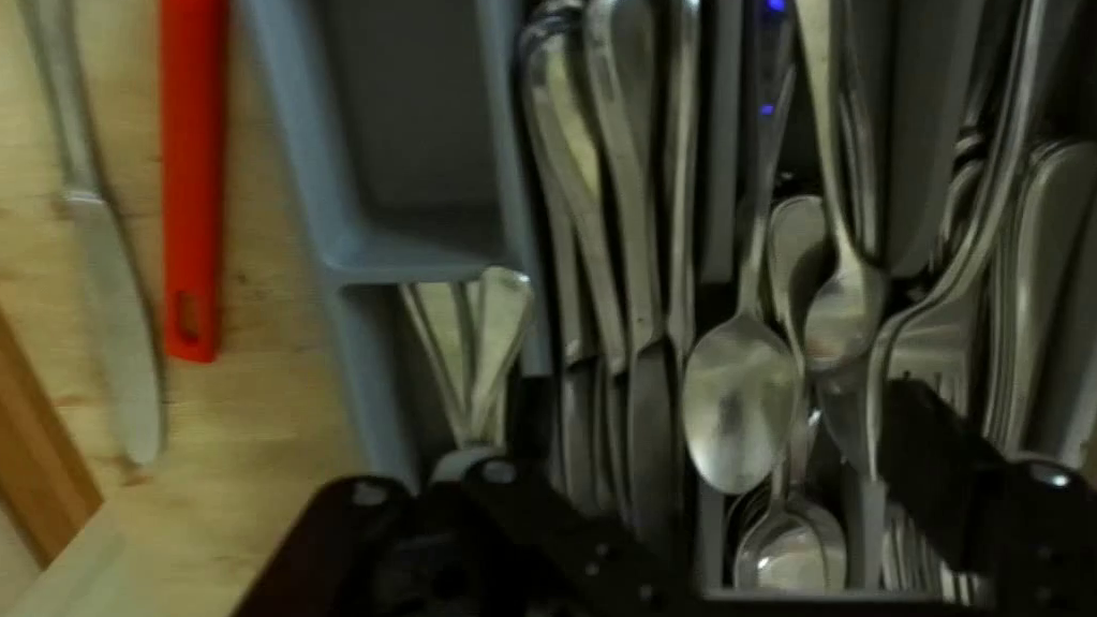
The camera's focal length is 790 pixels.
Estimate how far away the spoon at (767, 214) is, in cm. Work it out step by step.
True size ≈ 15.1 cm
Edge pixels: (721, 491), (793, 64)
Apparent size = √((793 − 721)² + (491 − 64)²) = 433 px
Distance = focal length × true size ÷ apparent size = 790 × 15.1 ÷ 433 = 27.5 cm
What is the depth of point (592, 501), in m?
0.33
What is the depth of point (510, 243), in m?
0.24
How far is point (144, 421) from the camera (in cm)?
34.7
